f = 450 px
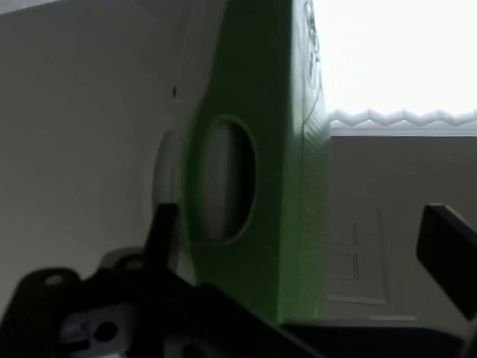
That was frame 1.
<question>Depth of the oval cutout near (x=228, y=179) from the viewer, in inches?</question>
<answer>6.3 in, roughly.</answer>
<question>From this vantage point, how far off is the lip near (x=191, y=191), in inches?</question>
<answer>Close to 6.2 in.</answer>
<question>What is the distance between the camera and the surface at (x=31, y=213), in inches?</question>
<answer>About 7.4 in from the camera.</answer>
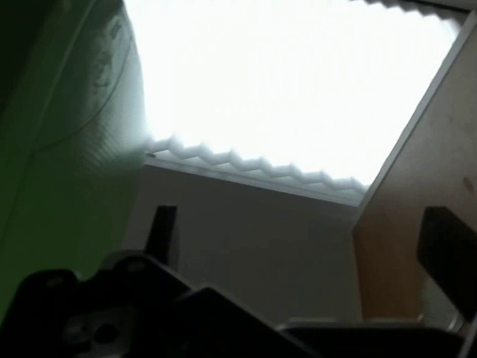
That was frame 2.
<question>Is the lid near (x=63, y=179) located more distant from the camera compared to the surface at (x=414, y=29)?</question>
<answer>no</answer>
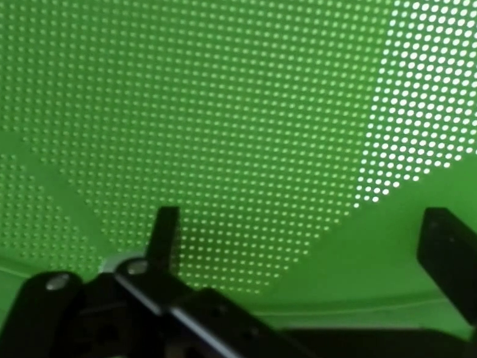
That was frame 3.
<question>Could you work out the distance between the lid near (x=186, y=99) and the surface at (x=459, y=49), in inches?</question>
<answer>Best guess: 4.0 in.</answer>
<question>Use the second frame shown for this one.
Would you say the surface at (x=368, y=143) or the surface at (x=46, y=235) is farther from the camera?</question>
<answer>That would be the surface at (x=368, y=143).</answer>
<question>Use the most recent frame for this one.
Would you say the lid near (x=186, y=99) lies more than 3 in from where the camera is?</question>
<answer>yes</answer>
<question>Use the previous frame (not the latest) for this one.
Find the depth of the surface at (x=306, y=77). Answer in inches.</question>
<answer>About 39.7 in.</answer>
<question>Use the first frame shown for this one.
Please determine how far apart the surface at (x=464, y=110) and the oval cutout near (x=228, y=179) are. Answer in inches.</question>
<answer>Approximately 28.6 in.</answer>
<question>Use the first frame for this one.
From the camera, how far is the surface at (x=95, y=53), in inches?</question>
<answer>That's 7.6 in.</answer>
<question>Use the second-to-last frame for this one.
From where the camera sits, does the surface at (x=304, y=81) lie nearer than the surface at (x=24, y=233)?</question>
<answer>no</answer>
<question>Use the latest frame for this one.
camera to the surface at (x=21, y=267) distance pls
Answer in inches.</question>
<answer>It's 6.4 in away.</answer>
